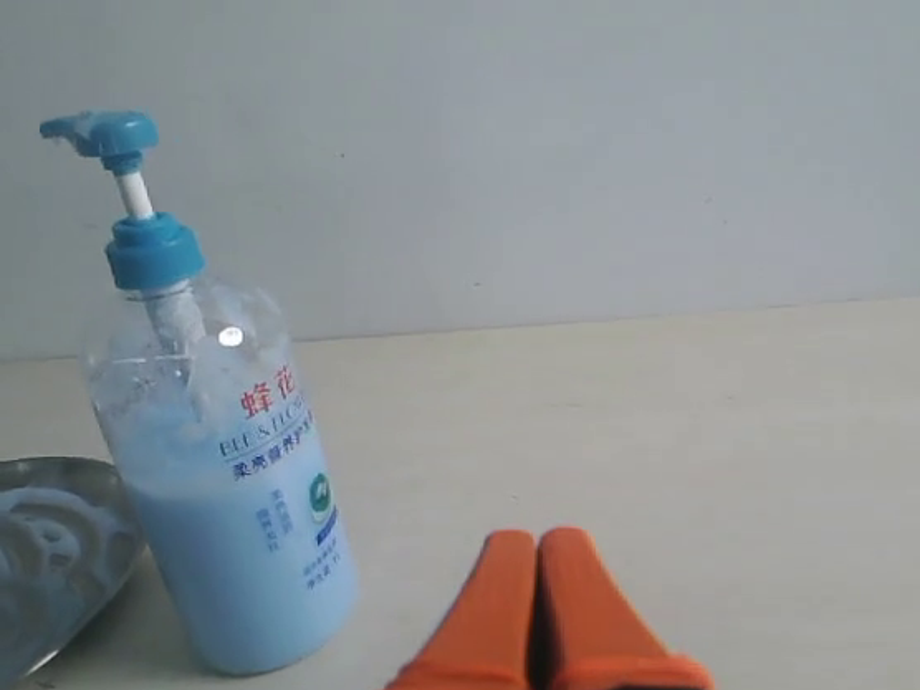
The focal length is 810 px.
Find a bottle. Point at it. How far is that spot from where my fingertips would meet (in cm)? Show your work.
Where the fingertips would meet: at (537, 594), depth ≈ 12.0 cm
Bottle: at (230, 480), depth ≈ 35.4 cm
Forward = object depth − fingertip depth = 35.4 − 12.0 = 23.4 cm
Right of the fingertips ≈ -13.0 cm
Down from the fingertips ≈ 1.6 cm
Straight-line distance = √(forward² + right² + down²) = √(23.4² + (-13.0)² + 1.6²) = 26.8 cm
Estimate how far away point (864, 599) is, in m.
0.41
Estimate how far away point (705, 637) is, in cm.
39.5
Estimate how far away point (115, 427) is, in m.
0.35
